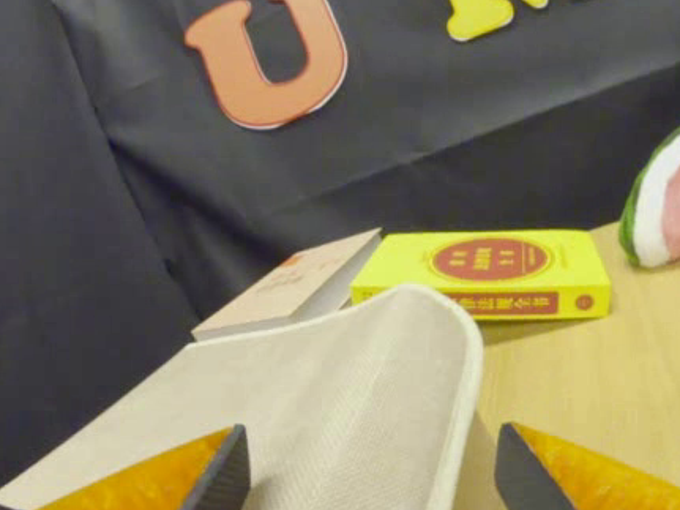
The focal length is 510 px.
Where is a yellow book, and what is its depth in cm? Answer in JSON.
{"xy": [523, 277], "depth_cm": 49.0}
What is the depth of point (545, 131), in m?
0.800
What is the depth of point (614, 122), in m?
0.762
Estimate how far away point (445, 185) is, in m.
0.869
